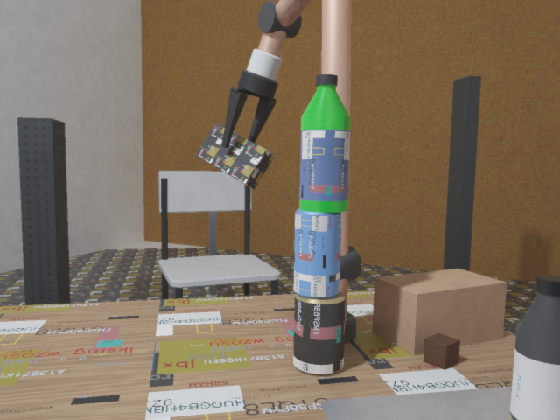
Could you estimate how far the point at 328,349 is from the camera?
2.235ft

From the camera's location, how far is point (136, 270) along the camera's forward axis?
388.2 cm

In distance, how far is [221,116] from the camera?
15.461 feet

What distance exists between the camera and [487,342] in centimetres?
82.5

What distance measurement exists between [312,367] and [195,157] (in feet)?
14.28

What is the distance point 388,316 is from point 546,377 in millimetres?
359

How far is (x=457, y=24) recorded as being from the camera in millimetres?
3788

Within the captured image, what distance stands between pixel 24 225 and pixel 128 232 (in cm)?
325.6

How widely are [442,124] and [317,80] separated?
349.5 centimetres

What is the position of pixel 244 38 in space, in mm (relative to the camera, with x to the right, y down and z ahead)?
(-329, -1589, 4538)

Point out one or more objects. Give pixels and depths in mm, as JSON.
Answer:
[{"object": "can", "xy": [317, 254], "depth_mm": 668}]

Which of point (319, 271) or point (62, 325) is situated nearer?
point (319, 271)

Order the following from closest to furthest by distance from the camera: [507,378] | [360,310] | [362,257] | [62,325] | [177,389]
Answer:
[177,389] → [507,378] → [62,325] → [360,310] → [362,257]

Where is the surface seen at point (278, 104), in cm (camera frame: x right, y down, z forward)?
(-1.2, -96.3, 445.9)

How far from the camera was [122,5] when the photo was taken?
15.530 ft

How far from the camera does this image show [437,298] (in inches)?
30.41

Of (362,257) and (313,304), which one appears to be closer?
(313,304)

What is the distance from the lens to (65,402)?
60.5cm
